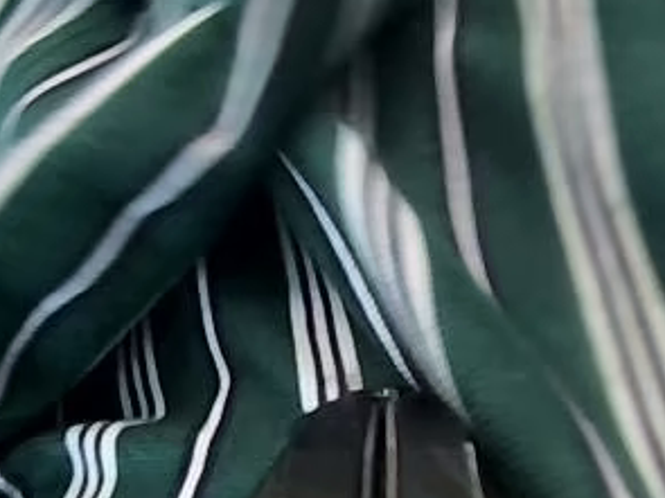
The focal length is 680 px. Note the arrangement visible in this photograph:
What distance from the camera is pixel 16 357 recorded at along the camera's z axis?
108 millimetres

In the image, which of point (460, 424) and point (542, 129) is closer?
point (460, 424)

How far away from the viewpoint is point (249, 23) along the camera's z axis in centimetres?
12.1

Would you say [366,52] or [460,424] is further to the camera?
[366,52]

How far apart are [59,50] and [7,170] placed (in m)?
0.043

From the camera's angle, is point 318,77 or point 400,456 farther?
point 318,77

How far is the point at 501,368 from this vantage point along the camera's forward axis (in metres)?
0.079

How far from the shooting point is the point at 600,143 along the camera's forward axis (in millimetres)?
108

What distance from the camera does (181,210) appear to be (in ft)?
0.363

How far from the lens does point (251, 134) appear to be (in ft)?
0.371

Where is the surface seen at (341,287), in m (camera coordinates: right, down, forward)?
(0.001, 0.006, 0.100)

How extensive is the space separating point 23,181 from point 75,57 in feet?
0.134

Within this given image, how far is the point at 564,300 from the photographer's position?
94 mm

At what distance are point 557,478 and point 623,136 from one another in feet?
0.191

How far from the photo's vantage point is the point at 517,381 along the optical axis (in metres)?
0.078

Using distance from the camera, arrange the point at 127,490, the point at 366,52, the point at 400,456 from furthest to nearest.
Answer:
the point at 366,52
the point at 127,490
the point at 400,456

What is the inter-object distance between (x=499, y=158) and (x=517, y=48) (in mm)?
24

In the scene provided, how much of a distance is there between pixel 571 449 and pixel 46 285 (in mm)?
80

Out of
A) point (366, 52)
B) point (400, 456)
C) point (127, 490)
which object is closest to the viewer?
point (400, 456)

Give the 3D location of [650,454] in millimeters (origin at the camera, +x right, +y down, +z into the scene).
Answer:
(40, 25, 81)

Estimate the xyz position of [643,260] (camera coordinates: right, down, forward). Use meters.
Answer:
(0.044, 0.002, 0.094)

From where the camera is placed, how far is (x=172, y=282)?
0.116 m
